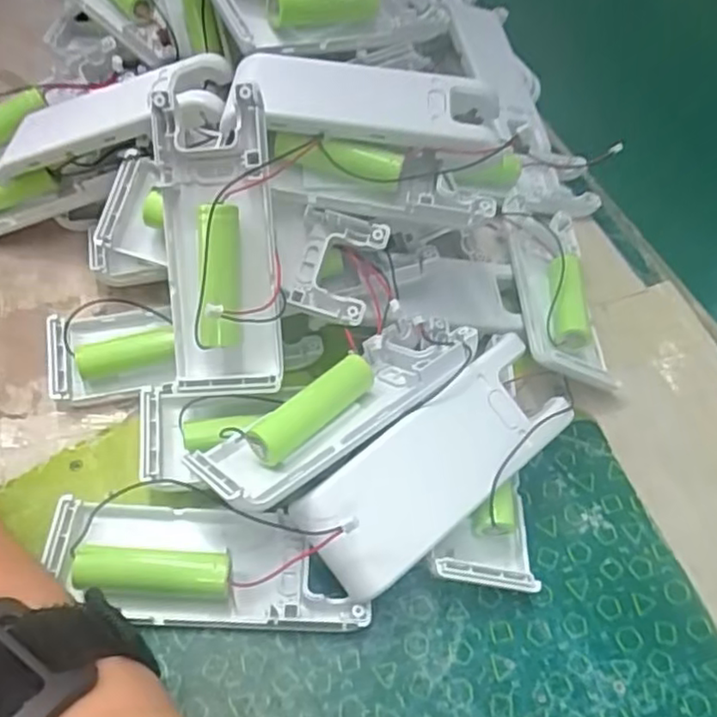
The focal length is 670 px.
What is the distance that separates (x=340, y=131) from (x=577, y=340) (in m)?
0.13

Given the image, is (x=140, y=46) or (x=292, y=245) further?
(x=140, y=46)

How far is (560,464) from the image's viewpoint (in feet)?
0.86

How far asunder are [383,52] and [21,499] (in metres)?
0.24

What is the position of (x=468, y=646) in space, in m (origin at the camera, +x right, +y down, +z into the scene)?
(0.036, 0.095, 0.222)

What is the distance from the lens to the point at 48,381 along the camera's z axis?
26.5 centimetres

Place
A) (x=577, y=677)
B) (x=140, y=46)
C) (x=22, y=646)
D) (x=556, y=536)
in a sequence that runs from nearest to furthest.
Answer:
(x=22, y=646), (x=577, y=677), (x=556, y=536), (x=140, y=46)

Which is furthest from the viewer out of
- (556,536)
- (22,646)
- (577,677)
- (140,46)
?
(140,46)

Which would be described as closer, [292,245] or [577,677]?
[577,677]

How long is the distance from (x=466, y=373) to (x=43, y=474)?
6.16 inches

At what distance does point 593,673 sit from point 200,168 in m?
0.22

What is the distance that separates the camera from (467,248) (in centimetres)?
32.3

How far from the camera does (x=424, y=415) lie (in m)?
0.23

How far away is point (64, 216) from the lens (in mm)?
307

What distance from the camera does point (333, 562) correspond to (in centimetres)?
21.1

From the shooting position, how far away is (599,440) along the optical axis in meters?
0.27

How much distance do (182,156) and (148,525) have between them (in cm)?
13.1

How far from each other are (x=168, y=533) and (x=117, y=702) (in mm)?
84

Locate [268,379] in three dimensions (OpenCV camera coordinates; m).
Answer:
(-0.032, 0.007, 0.237)

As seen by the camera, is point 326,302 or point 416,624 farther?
point 326,302

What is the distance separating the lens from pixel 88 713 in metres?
0.15

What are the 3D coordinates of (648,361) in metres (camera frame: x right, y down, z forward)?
(0.129, 0.001, 0.300)

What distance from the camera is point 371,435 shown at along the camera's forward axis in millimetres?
219
